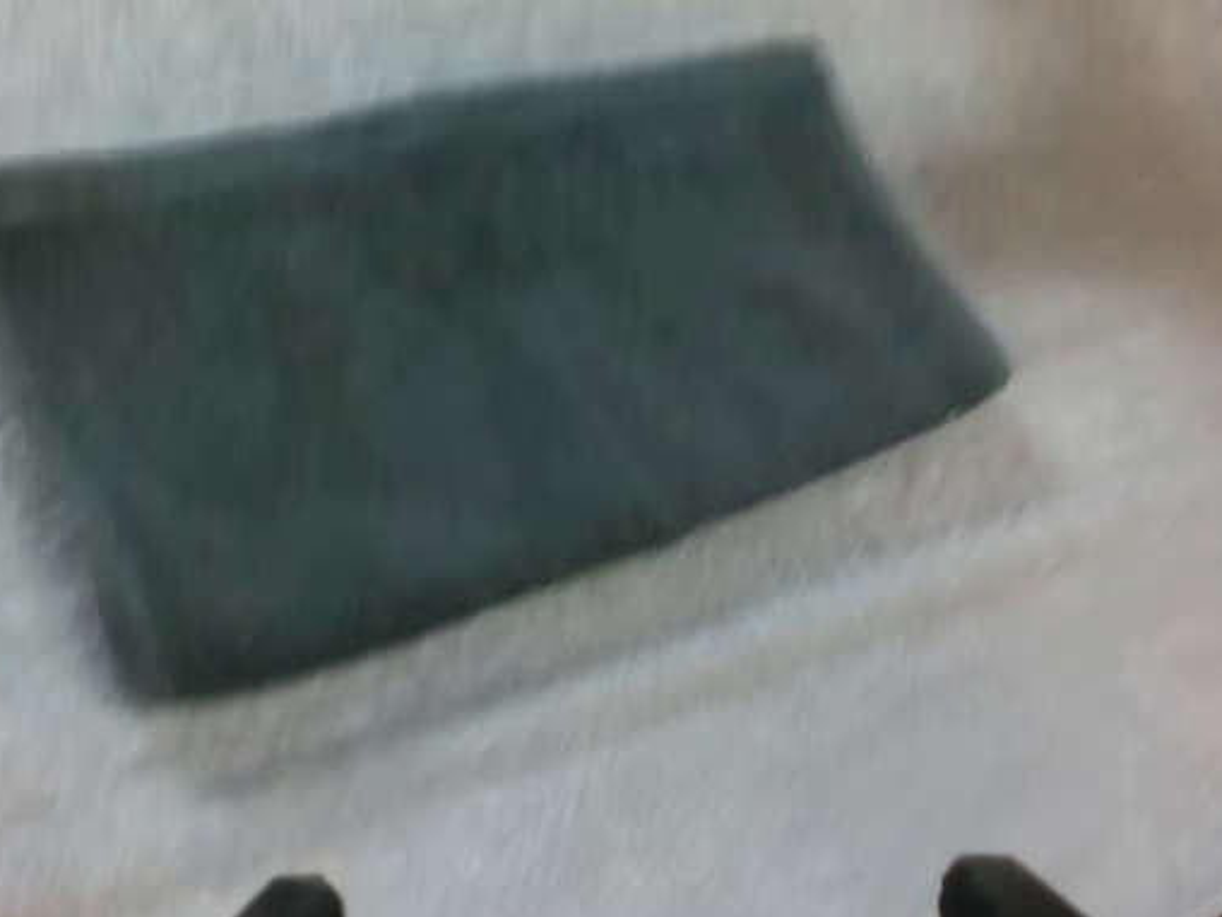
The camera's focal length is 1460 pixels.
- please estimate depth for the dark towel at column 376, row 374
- 391 mm
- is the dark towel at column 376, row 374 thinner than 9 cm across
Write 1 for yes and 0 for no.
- 0
